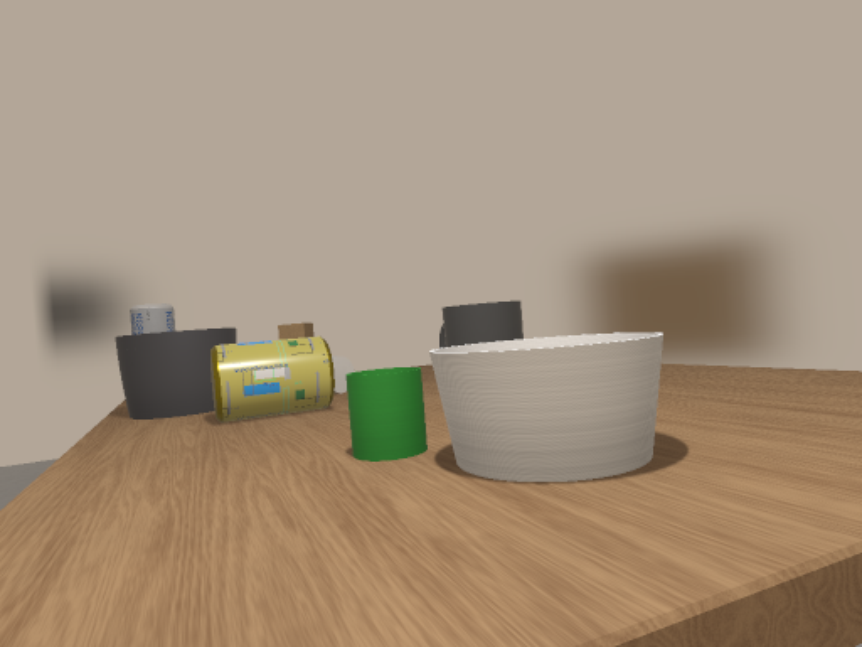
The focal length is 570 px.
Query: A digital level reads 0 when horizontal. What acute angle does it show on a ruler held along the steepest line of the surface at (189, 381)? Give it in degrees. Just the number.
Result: 84
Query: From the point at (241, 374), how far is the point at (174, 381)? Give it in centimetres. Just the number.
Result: 13.9
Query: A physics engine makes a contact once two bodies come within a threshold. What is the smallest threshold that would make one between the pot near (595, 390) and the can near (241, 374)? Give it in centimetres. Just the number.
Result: 23.0
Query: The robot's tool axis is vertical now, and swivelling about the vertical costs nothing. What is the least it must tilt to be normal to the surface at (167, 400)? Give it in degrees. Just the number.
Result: 83
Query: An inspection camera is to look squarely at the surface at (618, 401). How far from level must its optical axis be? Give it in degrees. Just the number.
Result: 9
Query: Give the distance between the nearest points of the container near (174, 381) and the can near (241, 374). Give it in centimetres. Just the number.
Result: 5.6
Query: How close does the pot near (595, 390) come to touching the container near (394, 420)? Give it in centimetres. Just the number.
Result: 1.7
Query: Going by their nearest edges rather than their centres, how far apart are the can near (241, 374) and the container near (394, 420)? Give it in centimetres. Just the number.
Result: 18.8
